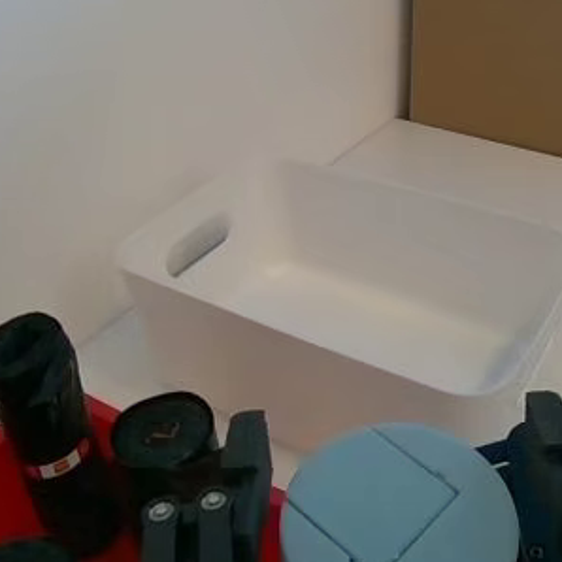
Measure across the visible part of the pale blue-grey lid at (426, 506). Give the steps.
Actual size: about 4.9 cm
Edge pixels: (281, 521), (508, 498)
Size in pixels = sqrt((508 - 281)^2 + (521 - 498)^2) = 228 px
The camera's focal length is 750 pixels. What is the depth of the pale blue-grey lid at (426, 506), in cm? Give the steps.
Depth = focal length * actual size / size in pixels = 750 * 4.9 / 228 = 16.1 cm
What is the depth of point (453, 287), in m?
0.617
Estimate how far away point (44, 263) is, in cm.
55.9
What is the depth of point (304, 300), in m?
0.654
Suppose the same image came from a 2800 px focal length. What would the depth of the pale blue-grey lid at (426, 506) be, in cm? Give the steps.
Depth = focal length * actual size / size in pixels = 2800 * 4.9 / 228 = 60.2 cm
